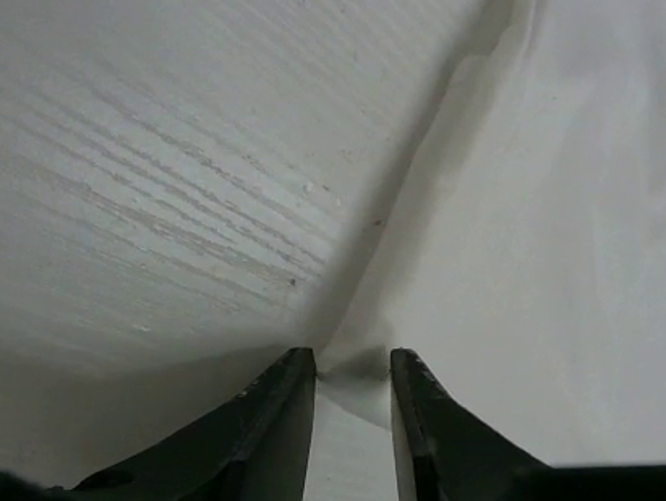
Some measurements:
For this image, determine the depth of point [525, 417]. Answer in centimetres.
20.6 cm.
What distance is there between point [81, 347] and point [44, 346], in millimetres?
7 mm.
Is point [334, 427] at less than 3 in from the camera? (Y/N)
N.
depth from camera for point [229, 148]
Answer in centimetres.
13.7 cm.
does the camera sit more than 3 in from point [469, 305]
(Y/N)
Y.
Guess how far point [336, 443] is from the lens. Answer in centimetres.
16.1 cm.
